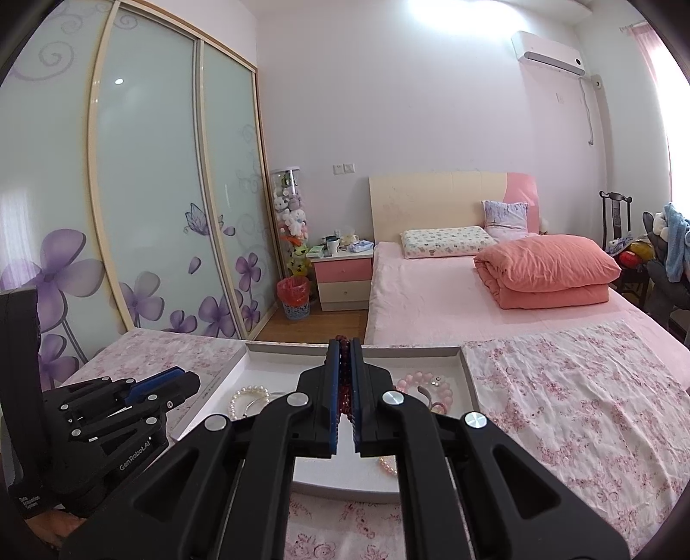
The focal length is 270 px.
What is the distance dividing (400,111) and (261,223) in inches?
58.50

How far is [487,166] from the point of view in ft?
6.139

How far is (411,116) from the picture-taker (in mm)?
1835

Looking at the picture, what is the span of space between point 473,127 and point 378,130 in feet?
2.679

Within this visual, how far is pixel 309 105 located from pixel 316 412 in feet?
7.904

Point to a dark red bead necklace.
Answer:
(344, 375)

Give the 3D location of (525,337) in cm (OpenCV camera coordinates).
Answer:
(30.1, 9.6, 36.2)

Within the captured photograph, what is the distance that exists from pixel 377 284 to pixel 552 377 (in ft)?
3.875

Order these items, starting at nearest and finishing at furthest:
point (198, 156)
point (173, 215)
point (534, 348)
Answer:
point (534, 348), point (173, 215), point (198, 156)

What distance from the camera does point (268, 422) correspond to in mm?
65

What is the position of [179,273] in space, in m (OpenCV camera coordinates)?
(-0.862, -0.032, 1.197)

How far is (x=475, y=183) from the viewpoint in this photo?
1.878m

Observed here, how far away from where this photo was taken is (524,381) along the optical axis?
0.910ft

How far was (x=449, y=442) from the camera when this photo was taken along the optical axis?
0.205 ft

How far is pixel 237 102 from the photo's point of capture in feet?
5.322

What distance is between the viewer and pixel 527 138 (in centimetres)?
169.6

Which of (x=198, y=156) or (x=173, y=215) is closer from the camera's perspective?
(x=173, y=215)

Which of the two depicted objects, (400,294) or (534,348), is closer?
(534,348)
